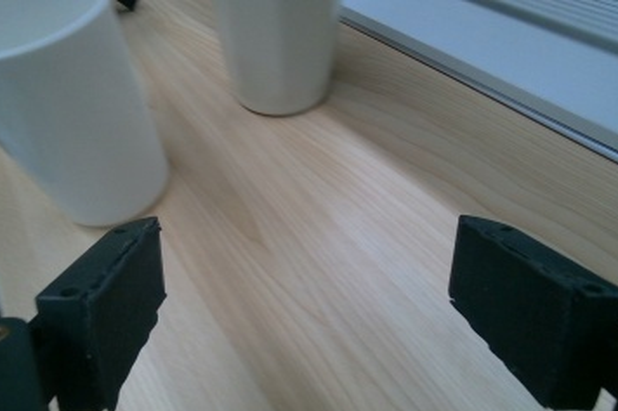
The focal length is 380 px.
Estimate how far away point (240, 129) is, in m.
0.248
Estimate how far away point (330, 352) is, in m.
0.158
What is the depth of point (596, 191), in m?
0.199
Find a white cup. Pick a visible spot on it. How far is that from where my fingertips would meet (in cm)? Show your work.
Where the fingertips would meet: pixel (303, 229), depth ≈ 11.2 cm
White cup: pixel (26, 58), depth ≈ 12.5 cm
Ahead = object depth - fingertip depth = 12.5 - 11.2 = 1.3 cm
Right of the fingertips ≈ -9.1 cm
Down from the fingertips ≈ -5.7 cm
Straight-line distance = √(ahead² + right² + down²) = √(1.3² + (-9.1)² + (-5.7)²) = 10.8 cm
